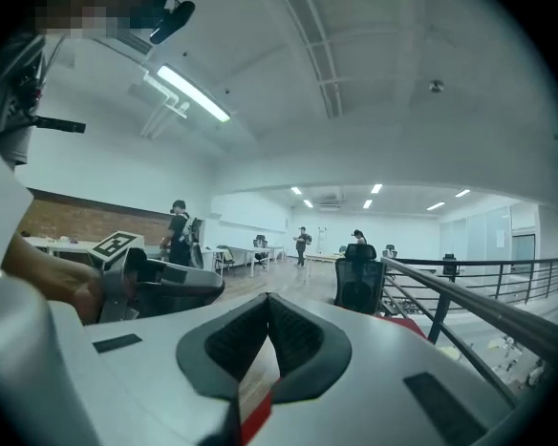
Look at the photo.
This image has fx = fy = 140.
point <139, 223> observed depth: 201 cm
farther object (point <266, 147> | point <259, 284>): Point <259, 284>
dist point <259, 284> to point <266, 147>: 316 cm
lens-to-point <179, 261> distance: 187 cm
